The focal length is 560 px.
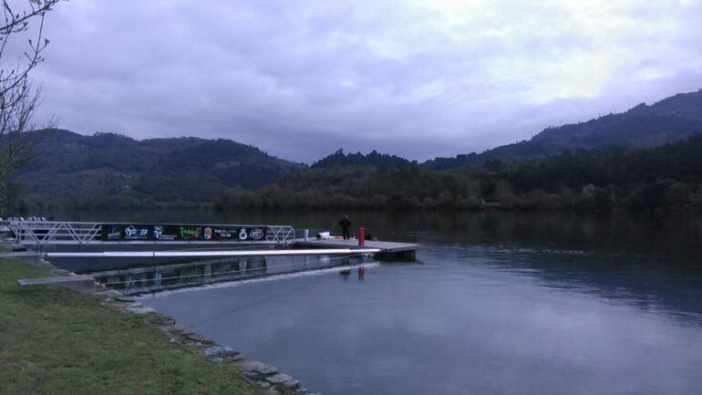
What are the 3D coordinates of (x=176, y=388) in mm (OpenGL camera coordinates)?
(-2157, -2354, -6898)

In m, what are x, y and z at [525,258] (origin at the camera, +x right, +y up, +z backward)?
(8.89, -3.11, -28.42)

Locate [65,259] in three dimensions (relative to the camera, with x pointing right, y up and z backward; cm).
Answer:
(-1386, -301, -2708)

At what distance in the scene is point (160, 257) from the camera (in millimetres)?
28562

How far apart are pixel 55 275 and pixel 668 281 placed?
21.1 m

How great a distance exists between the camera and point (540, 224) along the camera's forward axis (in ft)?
195

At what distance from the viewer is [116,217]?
7869cm

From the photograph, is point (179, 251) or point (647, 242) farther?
point (647, 242)

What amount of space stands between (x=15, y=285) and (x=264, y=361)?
6962 millimetres

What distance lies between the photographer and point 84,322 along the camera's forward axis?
33.6ft

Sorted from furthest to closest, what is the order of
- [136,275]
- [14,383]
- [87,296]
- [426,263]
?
[426,263] → [136,275] → [87,296] → [14,383]

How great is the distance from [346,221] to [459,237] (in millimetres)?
11653

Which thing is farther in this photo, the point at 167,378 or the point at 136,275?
the point at 136,275

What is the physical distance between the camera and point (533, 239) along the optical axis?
132ft

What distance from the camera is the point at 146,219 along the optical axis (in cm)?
7275

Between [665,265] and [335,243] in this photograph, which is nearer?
[665,265]

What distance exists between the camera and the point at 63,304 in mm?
11820

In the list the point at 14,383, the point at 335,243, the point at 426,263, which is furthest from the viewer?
the point at 335,243

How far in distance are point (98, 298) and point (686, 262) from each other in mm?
25747

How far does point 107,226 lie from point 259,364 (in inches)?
865

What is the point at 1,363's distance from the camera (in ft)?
23.2

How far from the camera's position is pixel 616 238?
1598 inches

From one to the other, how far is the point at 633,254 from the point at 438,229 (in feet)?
76.8
